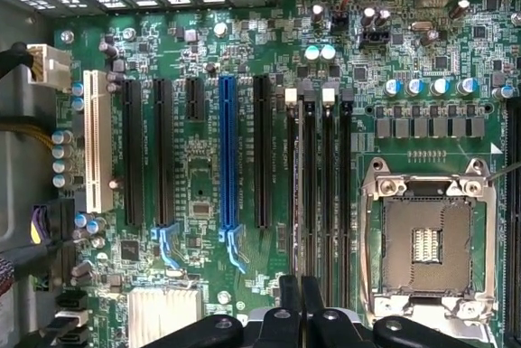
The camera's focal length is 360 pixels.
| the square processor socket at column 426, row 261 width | 4.8cm |
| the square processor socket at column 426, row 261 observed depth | 20.7cm |
